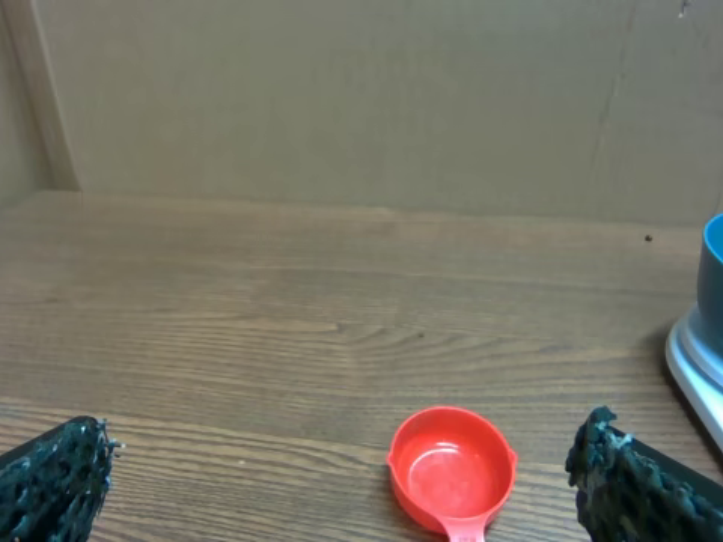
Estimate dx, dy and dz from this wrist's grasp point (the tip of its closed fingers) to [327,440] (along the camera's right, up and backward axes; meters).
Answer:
(-0.018, -0.073, -0.213)

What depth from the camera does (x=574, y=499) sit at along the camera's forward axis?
27.9 cm

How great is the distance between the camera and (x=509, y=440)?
30.9 centimetres

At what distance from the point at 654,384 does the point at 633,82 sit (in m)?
0.339

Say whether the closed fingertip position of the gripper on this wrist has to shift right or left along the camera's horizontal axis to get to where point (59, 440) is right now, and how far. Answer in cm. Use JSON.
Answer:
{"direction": "left", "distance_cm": 4.7}

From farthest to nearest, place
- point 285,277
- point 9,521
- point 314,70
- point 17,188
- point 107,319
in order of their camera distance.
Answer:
1. point 17,188
2. point 314,70
3. point 285,277
4. point 107,319
5. point 9,521

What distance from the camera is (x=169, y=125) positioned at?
2.031 feet

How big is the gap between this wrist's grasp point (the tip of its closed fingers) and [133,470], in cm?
24.9

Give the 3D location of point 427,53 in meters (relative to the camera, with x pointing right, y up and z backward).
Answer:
(0.071, 0.239, -0.537)

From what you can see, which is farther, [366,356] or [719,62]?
[719,62]

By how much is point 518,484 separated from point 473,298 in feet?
0.629

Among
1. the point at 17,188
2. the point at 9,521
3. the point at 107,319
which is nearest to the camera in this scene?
the point at 9,521

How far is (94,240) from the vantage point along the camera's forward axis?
55.0 cm

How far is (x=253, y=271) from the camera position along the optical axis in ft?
1.606

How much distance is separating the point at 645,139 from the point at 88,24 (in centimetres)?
66.2

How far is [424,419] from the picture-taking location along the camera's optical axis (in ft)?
0.929

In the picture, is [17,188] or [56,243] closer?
[56,243]

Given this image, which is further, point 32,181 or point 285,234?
point 32,181

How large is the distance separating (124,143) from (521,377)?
1.877ft

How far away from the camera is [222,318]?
0.420 meters

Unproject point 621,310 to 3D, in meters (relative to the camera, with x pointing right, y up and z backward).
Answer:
(0.226, -0.035, -0.431)

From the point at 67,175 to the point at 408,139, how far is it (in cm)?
48.3

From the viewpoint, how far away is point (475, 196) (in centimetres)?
60.7

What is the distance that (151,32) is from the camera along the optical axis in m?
0.568

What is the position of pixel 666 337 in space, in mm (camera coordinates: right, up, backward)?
(247, -54, -400)

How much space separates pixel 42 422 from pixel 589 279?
470 mm

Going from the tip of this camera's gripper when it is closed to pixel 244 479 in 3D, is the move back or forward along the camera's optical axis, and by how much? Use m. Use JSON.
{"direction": "forward", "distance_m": 0.188}
